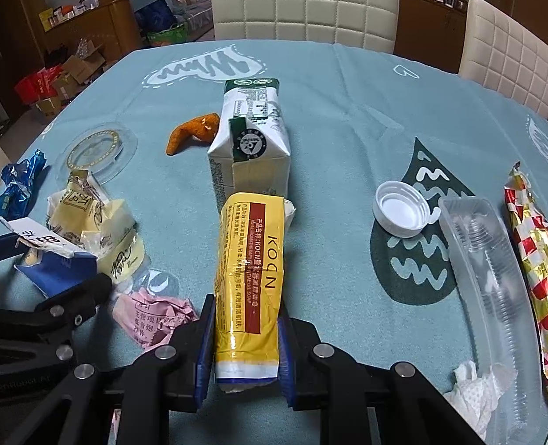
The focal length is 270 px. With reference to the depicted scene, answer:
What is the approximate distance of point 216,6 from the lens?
1.409 feet

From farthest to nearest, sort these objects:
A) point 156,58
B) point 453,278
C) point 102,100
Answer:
point 156,58 → point 102,100 → point 453,278

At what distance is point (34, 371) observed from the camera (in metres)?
0.052

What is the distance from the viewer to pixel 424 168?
199mm

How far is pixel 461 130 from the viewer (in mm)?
243

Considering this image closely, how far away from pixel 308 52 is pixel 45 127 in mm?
2656

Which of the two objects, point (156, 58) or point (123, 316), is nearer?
point (123, 316)

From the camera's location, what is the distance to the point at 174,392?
0.058 meters

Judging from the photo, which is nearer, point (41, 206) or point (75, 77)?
point (41, 206)

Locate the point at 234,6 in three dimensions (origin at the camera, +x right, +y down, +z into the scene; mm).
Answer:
(-67, -457, 429)

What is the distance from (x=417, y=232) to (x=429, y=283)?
3.3 cm

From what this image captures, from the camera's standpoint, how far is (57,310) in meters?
0.086

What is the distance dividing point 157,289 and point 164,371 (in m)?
0.081

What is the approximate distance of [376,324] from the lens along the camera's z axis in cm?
12.8

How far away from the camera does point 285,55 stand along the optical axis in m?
0.334

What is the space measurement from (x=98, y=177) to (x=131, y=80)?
212 mm

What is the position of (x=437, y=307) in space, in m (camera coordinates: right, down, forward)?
(0.097, 0.048, 0.132)

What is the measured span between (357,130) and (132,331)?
0.747ft

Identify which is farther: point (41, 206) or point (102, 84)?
point (102, 84)

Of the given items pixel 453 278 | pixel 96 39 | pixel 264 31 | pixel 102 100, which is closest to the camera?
pixel 453 278

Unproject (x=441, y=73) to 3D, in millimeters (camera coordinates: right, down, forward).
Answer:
(301, -259, 353)

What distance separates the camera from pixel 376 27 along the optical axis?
0.426 meters

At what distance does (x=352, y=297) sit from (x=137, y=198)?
15.6 cm
